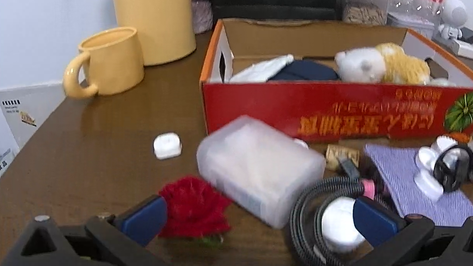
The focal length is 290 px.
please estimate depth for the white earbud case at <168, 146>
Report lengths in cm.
about 26.6 centimeters

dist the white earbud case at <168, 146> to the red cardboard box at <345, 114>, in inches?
about 6.8 inches

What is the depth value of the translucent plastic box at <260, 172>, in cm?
about 20.0 centimeters

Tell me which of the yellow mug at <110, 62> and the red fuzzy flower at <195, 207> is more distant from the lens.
the yellow mug

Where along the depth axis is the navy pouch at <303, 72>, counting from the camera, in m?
about 0.351 meters

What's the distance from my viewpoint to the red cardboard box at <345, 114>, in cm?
about 26.4 centimeters

